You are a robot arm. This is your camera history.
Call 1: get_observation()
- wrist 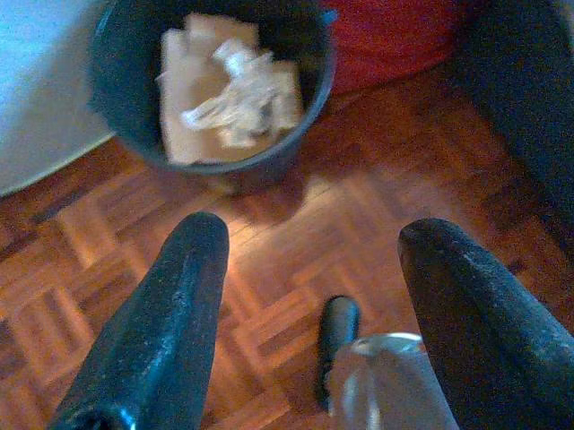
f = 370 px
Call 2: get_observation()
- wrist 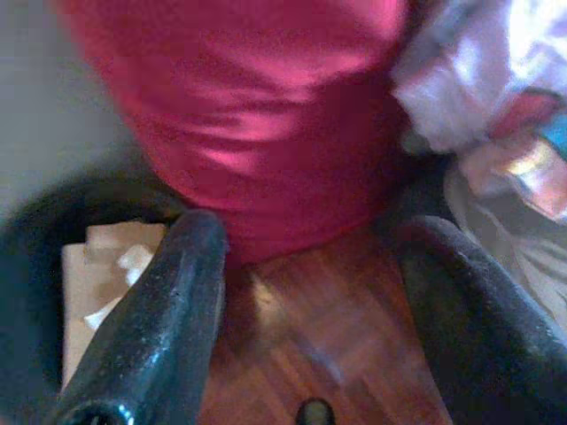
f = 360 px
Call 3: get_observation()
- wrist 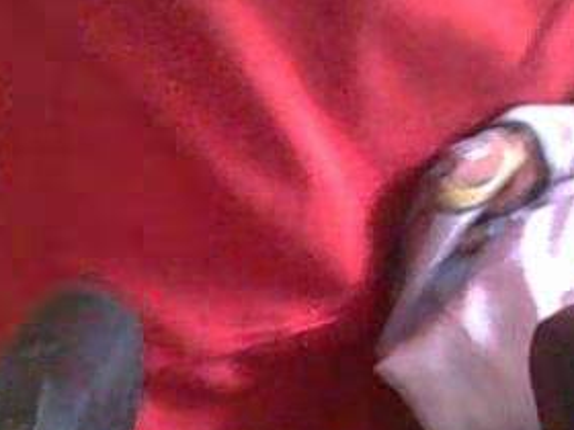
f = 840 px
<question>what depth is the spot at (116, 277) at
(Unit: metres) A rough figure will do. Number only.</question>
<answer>0.34</answer>
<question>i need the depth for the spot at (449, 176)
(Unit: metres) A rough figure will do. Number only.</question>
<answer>0.43</answer>
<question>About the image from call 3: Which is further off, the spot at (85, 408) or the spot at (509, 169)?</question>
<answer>spot at (509, 169)</answer>
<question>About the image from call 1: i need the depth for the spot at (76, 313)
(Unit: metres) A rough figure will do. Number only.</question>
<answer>0.70</answer>
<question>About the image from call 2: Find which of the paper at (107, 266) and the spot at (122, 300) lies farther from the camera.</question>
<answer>paper at (107, 266)</answer>
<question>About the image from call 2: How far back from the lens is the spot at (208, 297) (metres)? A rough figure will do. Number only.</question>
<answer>0.08</answer>
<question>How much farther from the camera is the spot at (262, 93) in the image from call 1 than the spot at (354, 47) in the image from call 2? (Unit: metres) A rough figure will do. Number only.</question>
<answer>0.24</answer>
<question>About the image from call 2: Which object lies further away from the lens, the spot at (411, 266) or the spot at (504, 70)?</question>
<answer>spot at (504, 70)</answer>
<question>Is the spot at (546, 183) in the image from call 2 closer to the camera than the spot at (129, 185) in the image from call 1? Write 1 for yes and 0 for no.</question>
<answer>1</answer>
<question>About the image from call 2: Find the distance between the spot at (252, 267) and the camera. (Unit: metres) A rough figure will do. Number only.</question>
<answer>0.73</answer>
